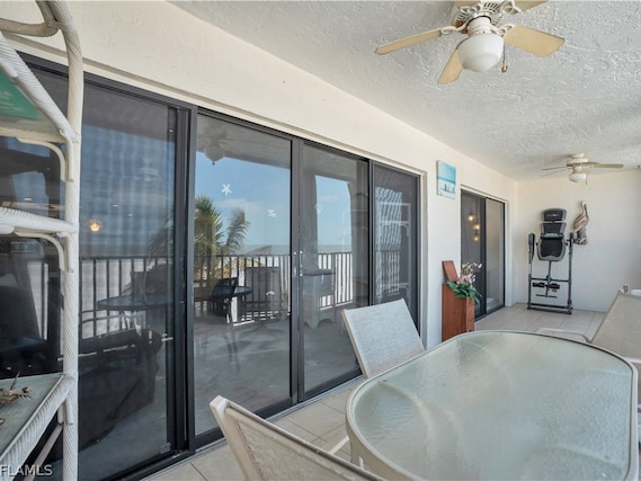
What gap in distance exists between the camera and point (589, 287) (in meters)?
5.91

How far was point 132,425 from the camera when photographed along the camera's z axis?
1846 millimetres

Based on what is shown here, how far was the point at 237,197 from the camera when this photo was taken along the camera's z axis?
2262mm

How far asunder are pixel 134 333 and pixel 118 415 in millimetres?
446

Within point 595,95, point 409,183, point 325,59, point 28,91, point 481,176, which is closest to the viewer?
point 28,91

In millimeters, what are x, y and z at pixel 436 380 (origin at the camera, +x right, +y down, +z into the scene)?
(557, 667, 1472)

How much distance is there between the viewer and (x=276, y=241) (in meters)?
2.48

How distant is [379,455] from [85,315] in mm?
1620

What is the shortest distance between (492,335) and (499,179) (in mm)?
4833

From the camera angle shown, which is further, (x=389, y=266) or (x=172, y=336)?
(x=389, y=266)

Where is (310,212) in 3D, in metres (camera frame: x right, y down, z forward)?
(-0.08, -0.25, 2.74)

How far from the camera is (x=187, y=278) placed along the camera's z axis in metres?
1.99

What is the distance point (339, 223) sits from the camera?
3000 mm

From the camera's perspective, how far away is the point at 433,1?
171 cm

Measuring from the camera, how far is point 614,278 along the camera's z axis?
567cm

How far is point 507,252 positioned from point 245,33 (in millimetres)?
6624

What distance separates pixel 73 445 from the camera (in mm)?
1090

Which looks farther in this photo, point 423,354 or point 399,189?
point 399,189

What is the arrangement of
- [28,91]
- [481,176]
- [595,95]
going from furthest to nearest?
[481,176], [595,95], [28,91]

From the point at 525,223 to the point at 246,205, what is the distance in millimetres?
6633

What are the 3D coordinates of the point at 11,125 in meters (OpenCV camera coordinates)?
(-1.10, -0.41, 1.17)

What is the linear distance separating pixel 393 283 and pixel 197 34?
2902 mm

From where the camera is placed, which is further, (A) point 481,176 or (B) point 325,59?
(A) point 481,176
